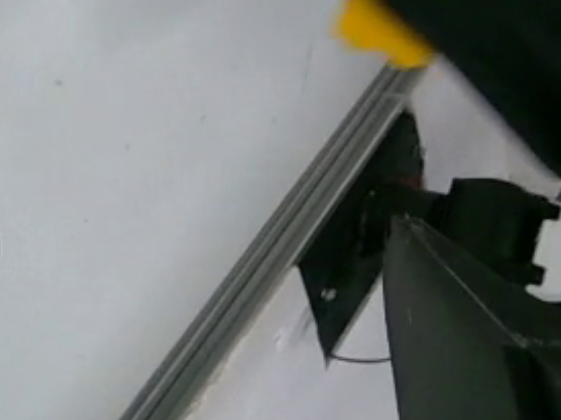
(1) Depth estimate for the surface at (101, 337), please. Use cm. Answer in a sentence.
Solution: In this image, the depth of the surface at (101, 337) is roughly 45.0 centimeters.
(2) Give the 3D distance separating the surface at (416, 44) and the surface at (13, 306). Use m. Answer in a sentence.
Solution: The surface at (416, 44) and the surface at (13, 306) are 0.240 meters apart.
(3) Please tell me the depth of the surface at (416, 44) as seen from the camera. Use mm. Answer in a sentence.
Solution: In this image, the depth of the surface at (416, 44) is roughly 262 millimeters.
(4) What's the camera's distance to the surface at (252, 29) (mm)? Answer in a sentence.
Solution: The distance from the camera to the surface at (252, 29) is 512 millimeters.
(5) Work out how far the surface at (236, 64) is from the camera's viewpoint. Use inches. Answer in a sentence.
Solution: In this image, the depth of the surface at (236, 64) is roughly 19.9 inches.
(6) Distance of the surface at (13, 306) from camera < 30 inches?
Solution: yes
